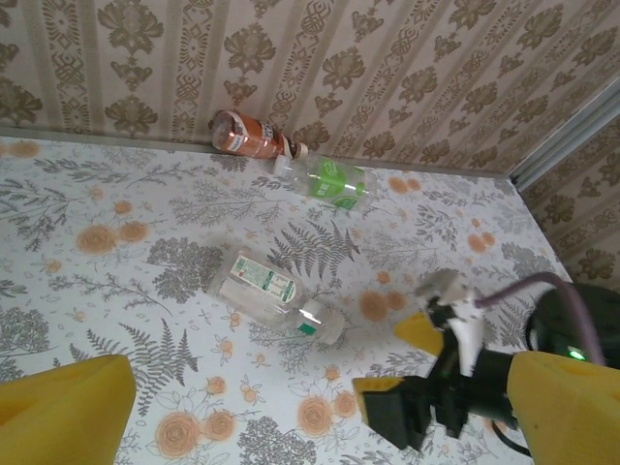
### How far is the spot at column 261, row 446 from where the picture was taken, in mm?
389 millimeters

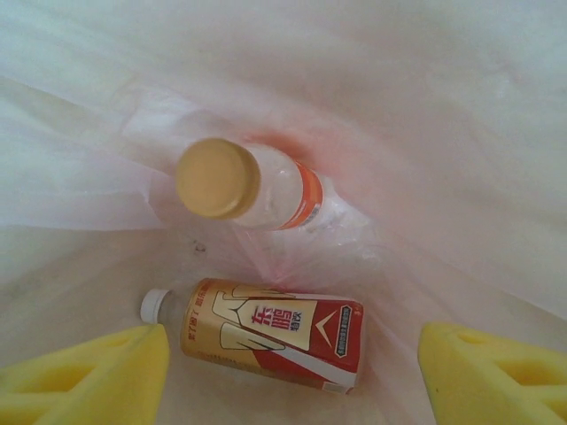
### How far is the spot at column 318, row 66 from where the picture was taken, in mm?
327 millimeters

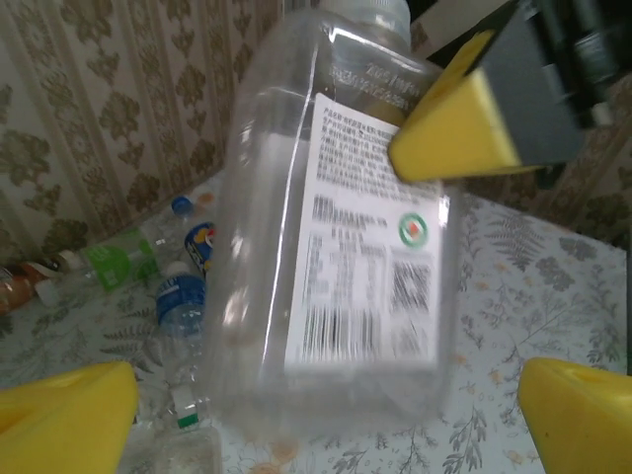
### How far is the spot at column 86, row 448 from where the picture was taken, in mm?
77 millimeters

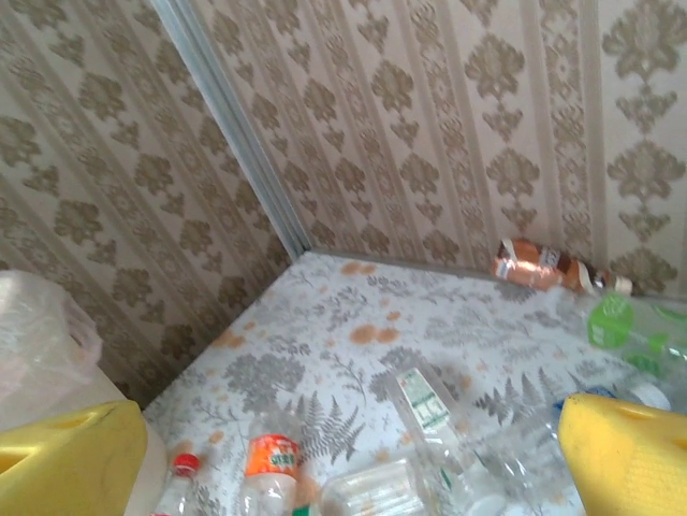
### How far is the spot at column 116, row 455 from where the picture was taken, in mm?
83 millimeters

